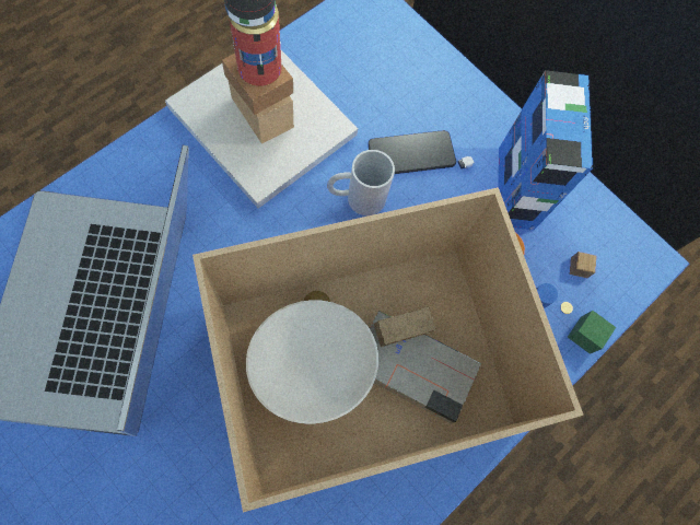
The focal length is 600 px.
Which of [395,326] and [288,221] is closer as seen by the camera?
[395,326]

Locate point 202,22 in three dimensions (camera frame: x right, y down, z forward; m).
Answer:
(-0.467, -0.763, 1.909)

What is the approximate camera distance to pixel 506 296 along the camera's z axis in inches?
32.39

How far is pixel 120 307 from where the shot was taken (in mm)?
911

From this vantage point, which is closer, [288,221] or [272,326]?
[272,326]

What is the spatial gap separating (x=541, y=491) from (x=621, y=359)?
42.6cm

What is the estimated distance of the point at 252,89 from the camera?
90.0 centimetres

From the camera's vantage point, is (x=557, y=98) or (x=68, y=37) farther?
(x=68, y=37)

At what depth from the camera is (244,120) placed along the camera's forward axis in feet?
3.344

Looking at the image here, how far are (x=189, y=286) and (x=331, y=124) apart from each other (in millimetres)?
362

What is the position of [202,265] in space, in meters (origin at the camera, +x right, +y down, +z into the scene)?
(-0.183, 0.003, 0.748)

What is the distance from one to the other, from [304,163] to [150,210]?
0.856 ft

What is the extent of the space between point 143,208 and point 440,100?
549mm

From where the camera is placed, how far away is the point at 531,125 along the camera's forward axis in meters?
0.891

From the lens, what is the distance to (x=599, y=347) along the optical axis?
911 mm

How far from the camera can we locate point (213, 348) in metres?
0.695

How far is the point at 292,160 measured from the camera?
3.285ft

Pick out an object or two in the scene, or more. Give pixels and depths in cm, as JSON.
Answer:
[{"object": "laptop", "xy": [88, 308], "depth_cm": 90.7}, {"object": "phone", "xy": [417, 151], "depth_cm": 103.9}, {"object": "can", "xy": [258, 51], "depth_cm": 82.5}, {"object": "mug", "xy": [371, 174], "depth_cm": 99.4}]
